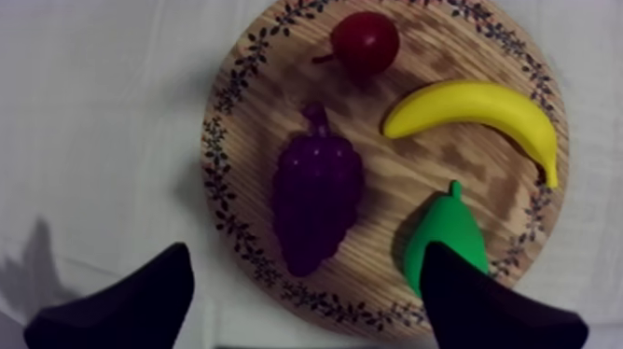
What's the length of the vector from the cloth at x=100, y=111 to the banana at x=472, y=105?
32.7 centimeters
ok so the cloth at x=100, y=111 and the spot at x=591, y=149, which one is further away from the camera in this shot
The cloth at x=100, y=111
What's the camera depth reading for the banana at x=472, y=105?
23.4 centimeters
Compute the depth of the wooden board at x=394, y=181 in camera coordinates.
28.0 centimeters
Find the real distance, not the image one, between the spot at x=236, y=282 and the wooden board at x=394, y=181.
15.9 centimeters
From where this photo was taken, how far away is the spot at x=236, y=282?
30.3 centimeters
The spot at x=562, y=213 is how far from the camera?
26.2 centimeters
